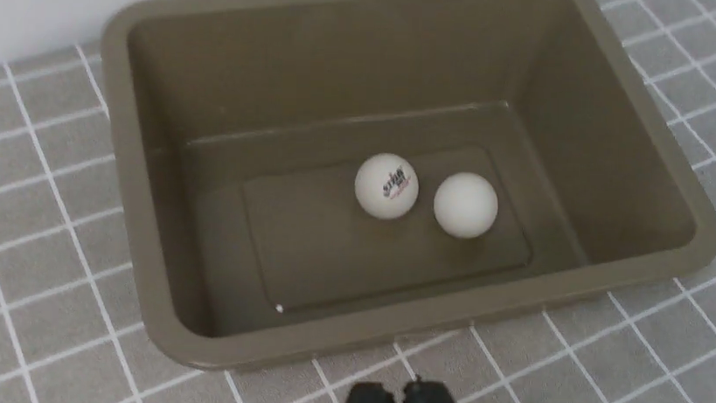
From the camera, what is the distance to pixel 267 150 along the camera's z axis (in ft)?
1.748

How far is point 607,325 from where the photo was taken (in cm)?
51.0

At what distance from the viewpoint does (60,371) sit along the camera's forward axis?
0.429 metres

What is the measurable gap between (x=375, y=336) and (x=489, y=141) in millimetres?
246

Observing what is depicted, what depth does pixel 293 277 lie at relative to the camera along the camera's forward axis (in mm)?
483

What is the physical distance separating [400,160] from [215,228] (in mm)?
124

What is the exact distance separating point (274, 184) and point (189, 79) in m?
0.086

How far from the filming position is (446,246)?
0.517 m

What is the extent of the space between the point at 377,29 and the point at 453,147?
0.354 feet

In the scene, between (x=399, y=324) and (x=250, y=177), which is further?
(x=250, y=177)

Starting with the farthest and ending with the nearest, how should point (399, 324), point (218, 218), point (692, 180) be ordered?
point (218, 218) > point (692, 180) > point (399, 324)

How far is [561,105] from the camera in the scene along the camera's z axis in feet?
1.740

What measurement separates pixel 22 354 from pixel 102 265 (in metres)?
0.067

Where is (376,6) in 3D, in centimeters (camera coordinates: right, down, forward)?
(1.1, -11.7, 48.2)

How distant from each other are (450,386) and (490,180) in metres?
0.156

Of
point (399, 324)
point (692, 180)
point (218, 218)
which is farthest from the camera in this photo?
point (218, 218)

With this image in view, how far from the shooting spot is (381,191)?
1.619 ft

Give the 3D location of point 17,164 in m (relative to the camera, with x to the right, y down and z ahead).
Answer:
(-0.211, -0.022, 0.501)

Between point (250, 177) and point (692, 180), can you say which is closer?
point (692, 180)

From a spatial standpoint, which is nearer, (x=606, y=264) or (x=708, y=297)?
(x=606, y=264)

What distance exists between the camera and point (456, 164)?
21.67 inches

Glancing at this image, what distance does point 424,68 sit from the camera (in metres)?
0.531

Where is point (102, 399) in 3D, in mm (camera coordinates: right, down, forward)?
(-136, 106, 423)
